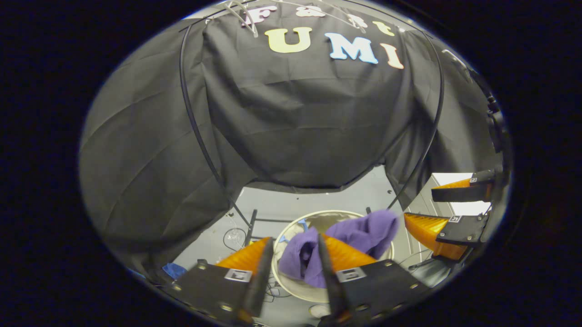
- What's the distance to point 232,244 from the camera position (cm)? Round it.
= 80
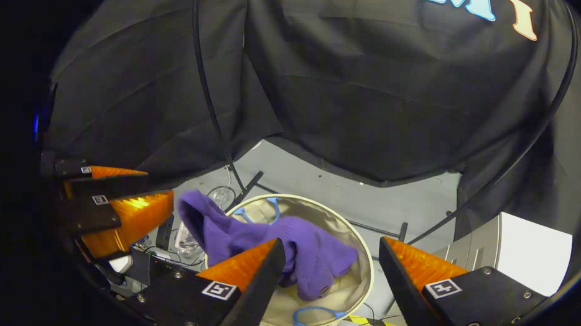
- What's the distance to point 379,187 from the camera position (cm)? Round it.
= 110
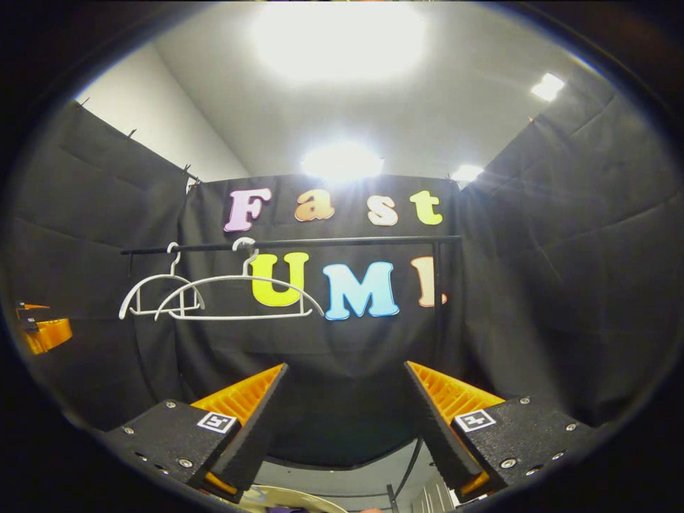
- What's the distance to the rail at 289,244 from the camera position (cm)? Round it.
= 47
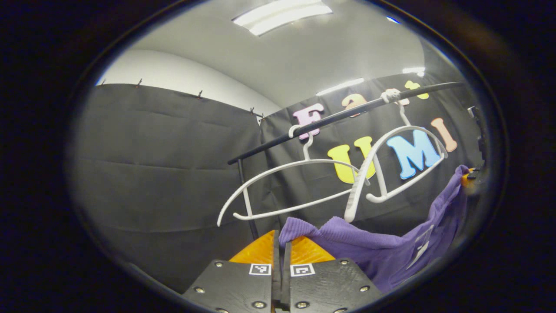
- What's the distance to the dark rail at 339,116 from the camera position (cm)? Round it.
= 26
